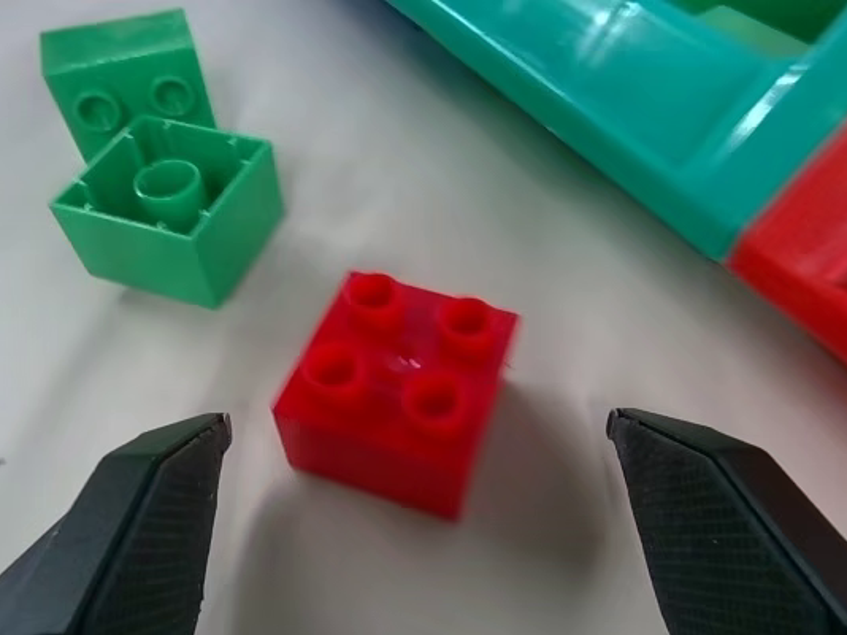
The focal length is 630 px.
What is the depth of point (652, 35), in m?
0.11
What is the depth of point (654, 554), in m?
0.09
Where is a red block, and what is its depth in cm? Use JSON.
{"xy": [397, 389], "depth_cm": 9.6}
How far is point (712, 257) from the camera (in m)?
0.11
